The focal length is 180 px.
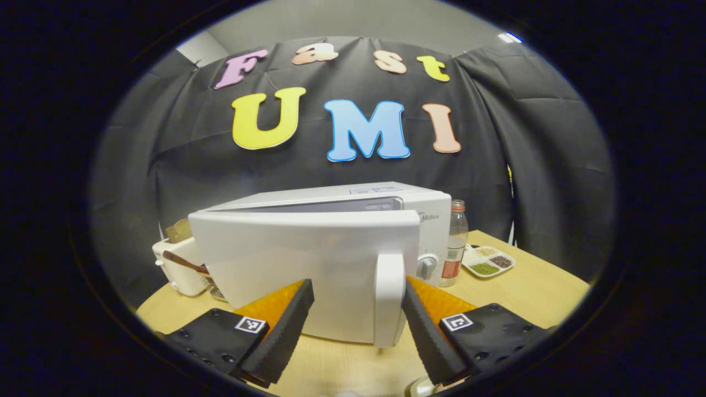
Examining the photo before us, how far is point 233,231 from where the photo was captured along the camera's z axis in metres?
0.162

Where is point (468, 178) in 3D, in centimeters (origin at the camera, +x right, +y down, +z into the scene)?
(58.1, -13.4, 74.3)

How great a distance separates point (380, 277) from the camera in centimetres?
12.2

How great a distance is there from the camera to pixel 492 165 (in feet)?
2.385

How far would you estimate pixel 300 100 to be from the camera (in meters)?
0.637

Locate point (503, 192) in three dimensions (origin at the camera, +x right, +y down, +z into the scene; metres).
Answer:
(0.857, -0.062, 0.727)

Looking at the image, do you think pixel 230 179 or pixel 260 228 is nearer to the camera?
pixel 260 228

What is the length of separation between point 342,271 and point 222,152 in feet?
2.449

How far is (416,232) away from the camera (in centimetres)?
14.1

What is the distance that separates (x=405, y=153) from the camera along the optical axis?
2.367 ft

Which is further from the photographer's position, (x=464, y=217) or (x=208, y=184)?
(x=208, y=184)

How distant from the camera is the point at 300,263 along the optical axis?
159mm

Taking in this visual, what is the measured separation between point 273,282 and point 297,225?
3.79 inches

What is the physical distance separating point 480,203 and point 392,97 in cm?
75.1

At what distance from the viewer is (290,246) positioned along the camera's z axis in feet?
0.510

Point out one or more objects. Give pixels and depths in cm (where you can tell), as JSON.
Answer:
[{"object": "microwave oven", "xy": [331, 259], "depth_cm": 15.3}, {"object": "table", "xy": [540, 292]}, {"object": "bottle", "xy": [454, 242], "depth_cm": 32.1}, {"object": "divided dish", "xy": [487, 262], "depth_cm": 38.7}, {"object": "toaster", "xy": [178, 268]}, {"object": "door handle", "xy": [388, 298], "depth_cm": 11.4}]

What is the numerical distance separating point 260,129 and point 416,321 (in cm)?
80.6
